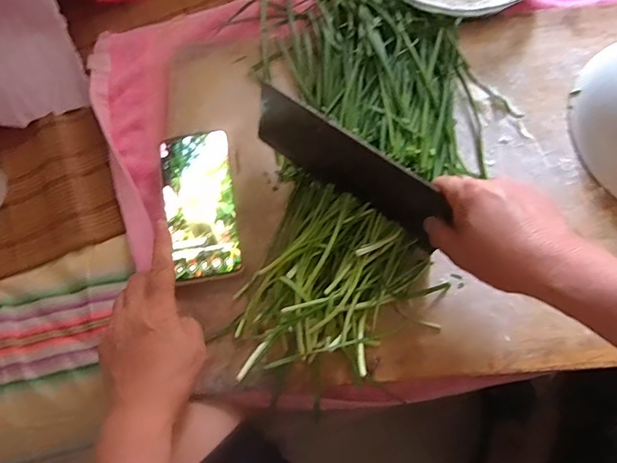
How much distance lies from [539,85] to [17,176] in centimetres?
56.6

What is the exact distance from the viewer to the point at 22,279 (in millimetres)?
452

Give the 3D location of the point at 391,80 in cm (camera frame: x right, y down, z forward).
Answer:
(7.9, -14.9, 45.4)

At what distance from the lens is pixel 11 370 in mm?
422

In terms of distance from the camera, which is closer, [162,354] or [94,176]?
[162,354]

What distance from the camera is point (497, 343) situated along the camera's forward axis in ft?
1.38

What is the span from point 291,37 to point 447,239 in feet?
0.97

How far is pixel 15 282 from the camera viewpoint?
452mm

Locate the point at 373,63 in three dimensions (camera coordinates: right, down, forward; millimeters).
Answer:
(63, -170, 464)

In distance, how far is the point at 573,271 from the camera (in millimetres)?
303

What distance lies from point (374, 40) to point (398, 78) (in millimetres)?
52

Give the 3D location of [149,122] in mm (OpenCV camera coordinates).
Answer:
(-183, -125, 510)

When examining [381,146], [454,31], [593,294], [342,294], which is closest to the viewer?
[593,294]

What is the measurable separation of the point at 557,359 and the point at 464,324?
80 millimetres

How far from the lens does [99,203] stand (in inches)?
18.87

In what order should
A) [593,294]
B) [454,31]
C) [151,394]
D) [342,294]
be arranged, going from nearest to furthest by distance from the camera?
[593,294], [151,394], [342,294], [454,31]

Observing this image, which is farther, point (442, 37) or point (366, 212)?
point (442, 37)

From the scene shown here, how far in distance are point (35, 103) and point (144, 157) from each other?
145 mm

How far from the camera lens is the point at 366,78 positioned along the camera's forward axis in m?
0.46

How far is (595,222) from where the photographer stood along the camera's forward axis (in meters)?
0.45

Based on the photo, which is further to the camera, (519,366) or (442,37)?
(442,37)

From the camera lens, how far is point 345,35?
0.49m

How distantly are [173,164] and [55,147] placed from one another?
0.15 m
